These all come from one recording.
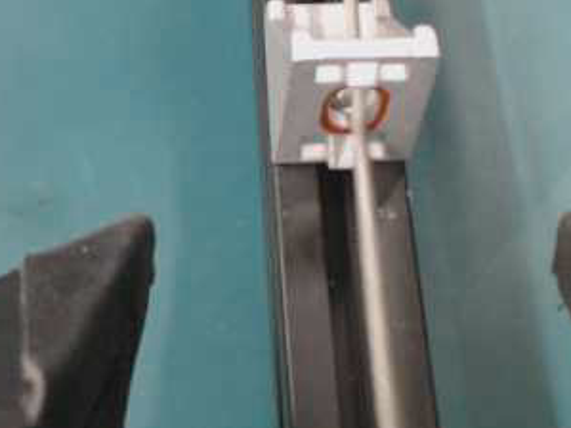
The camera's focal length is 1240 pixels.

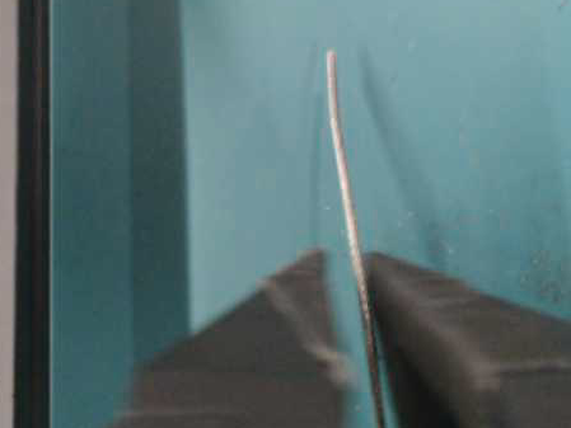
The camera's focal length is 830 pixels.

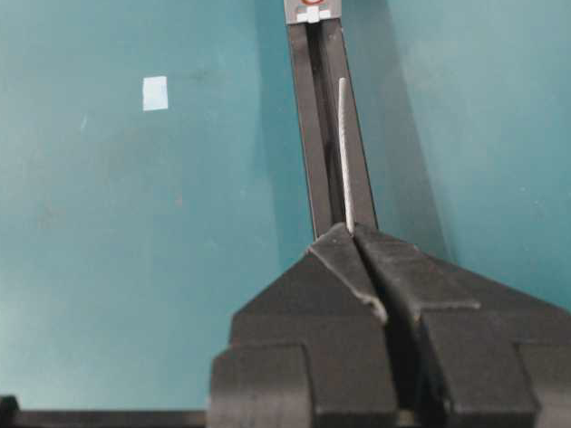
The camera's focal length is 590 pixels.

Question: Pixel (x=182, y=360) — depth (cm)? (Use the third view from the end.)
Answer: 20.6 centimetres

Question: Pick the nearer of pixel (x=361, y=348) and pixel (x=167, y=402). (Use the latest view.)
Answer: pixel (x=361, y=348)

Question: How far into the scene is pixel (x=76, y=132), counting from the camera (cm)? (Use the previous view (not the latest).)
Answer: 20.5 centimetres

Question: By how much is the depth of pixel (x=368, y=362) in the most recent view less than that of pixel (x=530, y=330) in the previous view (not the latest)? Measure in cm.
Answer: 2.5 centimetres

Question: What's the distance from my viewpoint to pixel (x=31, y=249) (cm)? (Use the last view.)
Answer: 22.5 centimetres

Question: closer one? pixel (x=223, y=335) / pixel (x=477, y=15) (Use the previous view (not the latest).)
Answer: pixel (x=223, y=335)

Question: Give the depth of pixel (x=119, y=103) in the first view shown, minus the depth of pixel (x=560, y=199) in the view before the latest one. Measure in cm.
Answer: 3.5 centimetres

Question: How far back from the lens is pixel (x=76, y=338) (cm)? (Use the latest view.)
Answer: 20.8 centimetres

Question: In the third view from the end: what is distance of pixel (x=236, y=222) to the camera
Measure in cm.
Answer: 21.9 centimetres

